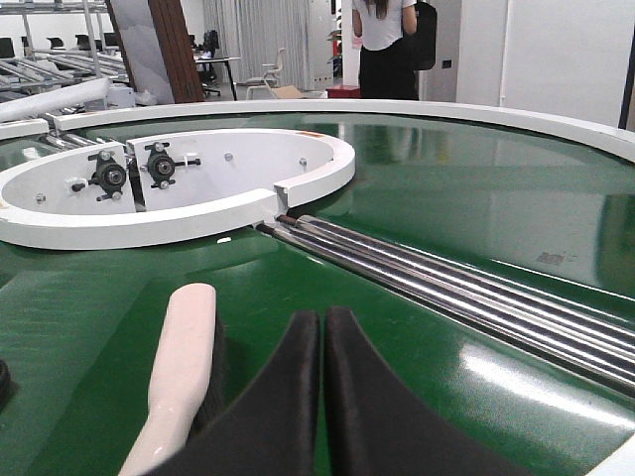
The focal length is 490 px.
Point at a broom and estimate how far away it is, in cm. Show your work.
Position in the image: (184, 368)
Edges: (151, 376), (222, 396)
Apparent span = √((222 − 151)² + (396 − 376)²) = 74 px
Real span ≈ 4.7 cm
Depth = focal length × real span ÷ apparent span = 490 × 4.7 ÷ 74 = 31.1 cm
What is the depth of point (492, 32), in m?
3.328
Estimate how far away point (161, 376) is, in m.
0.299
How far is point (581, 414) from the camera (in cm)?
33.1
